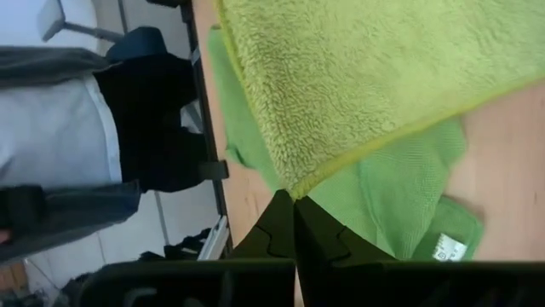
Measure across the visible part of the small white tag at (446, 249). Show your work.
True size ≈ 2.1 cm
Edges: (437, 245), (461, 257)
Size in the image = √((461 − 437)² + (257 − 245)²) = 27 px
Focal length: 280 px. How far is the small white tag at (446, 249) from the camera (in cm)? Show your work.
Depth = focal length × true size / size in the image = 280 × 2.1 / 27 = 21.8 cm
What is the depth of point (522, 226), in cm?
19.7
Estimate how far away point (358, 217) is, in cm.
23.9
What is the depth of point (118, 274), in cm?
3.5
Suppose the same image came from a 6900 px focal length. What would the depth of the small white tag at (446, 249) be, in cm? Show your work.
Depth = focal length × true size / size in the image = 6900 × 2.1 / 27 = 536.7 cm
